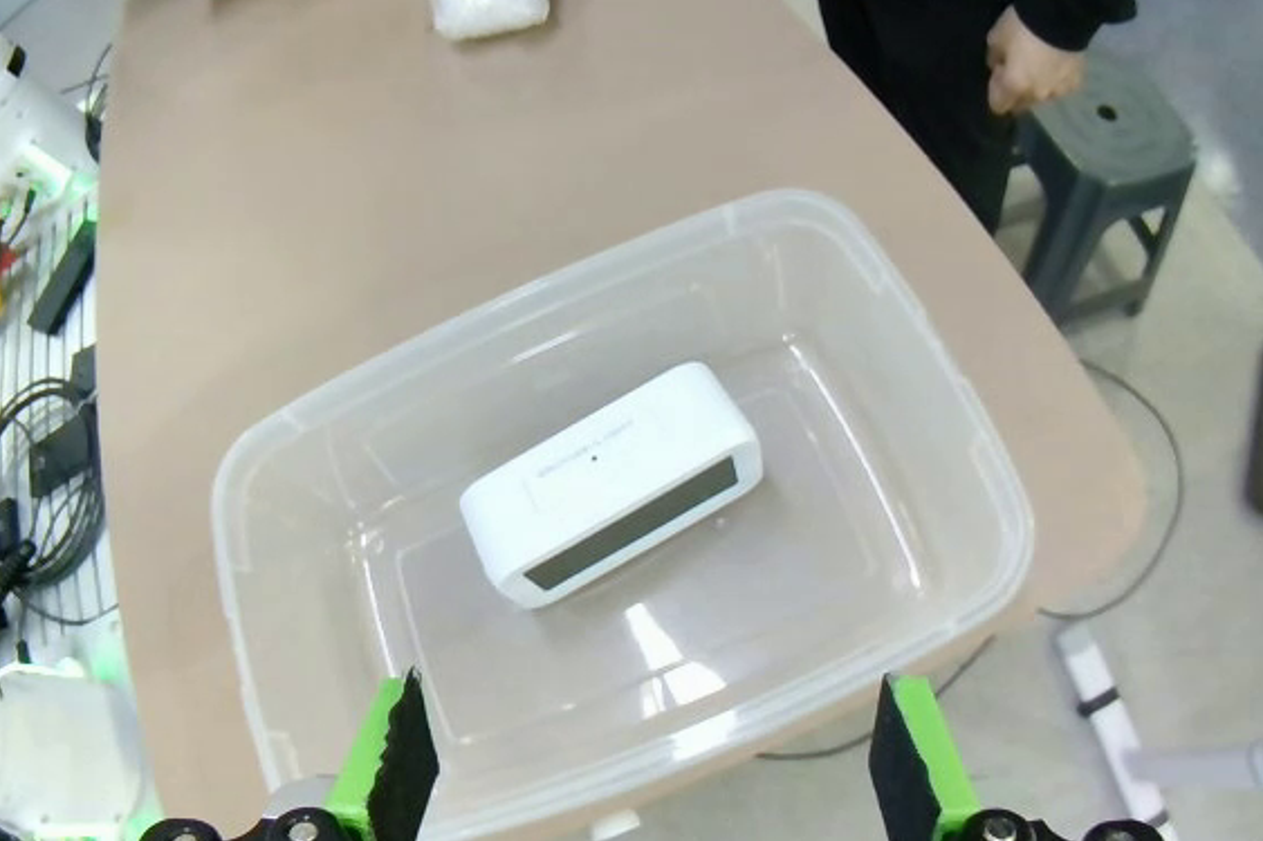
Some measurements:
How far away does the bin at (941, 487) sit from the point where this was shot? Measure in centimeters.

About 34.6 cm

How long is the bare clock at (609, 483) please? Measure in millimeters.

About 133 mm

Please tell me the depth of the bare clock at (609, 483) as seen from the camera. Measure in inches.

About 13.8 in

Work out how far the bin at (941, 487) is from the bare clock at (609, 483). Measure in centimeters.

About 14.9 cm

